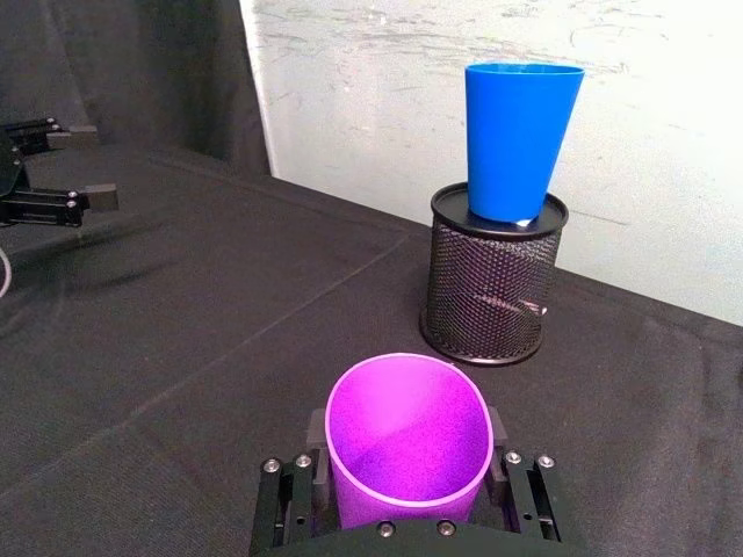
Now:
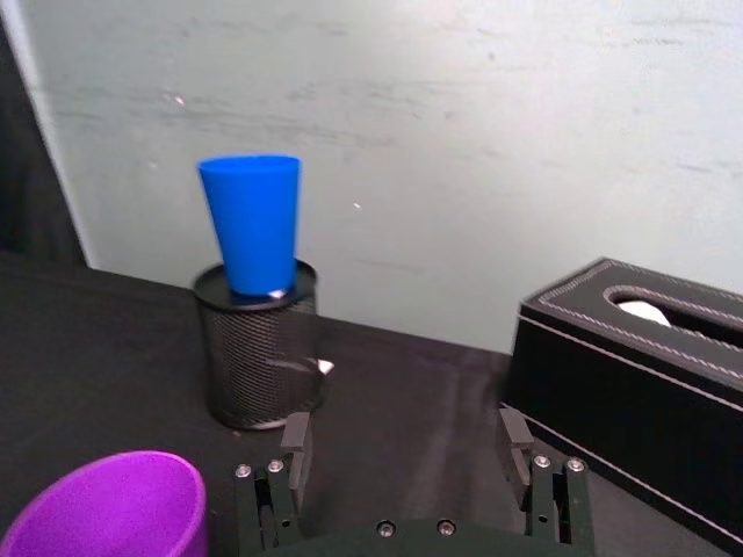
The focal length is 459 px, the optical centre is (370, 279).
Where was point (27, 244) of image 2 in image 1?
[231, 159]
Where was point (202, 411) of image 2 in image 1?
[414, 333]
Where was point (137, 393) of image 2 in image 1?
[350, 305]
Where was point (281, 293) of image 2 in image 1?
[526, 223]
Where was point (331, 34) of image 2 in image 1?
out of view
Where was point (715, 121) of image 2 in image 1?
out of view
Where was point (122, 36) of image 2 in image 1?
out of view
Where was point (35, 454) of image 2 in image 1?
[270, 343]
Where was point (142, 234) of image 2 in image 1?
[326, 159]
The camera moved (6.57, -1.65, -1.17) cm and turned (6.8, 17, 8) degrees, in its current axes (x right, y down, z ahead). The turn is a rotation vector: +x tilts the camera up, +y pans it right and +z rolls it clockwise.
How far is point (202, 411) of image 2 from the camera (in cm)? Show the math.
In image 1: (414, 333)
Lens distortion: small
Without the rotation = (414, 333) rotated by (-6.8, -17, -8) degrees = (288, 393)
Parallax in x = 288 - 202 = 86 px
Pixels from centre = 288 - 370 = -82 px
Depth = (focal length * move right - pixels from centre * move ahead) / parallax = (459 * 6.57 - (-82) * (-1.17)) / 86 = (3015.63 - 95.94) / 86 = 2919.69 / 86 = 33.9 cm
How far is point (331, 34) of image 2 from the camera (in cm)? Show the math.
In image 1: out of view, so can't triangulate
Depth: about 62.1 cm
